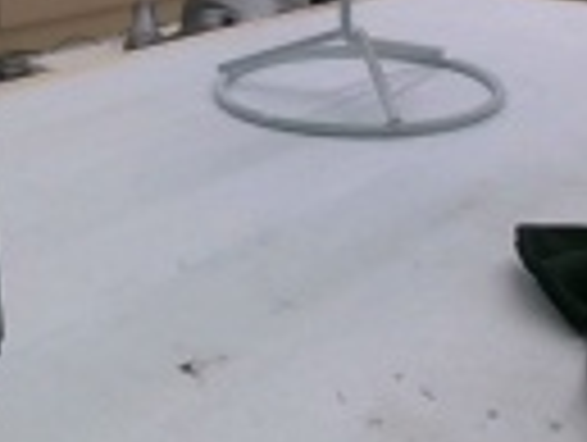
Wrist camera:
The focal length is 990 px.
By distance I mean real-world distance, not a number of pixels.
spatial distance the spot at 15,239 to the spot at 398,275:
12.5 centimeters
the spot at 302,407 observed depth:
23.7 centimeters
the spot at 252,6 distance from viewpoint:
253.0 centimeters
sensor-to-spot at 79,111 distance:
44.4 centimeters
3D distance between the spot at 288,252 and the spot at 79,111:
17.2 centimeters
more remote of the spot at 134,84 and the spot at 15,239:
the spot at 134,84
Distance (the spot at 252,6, the spot at 302,407):
237.3 centimeters
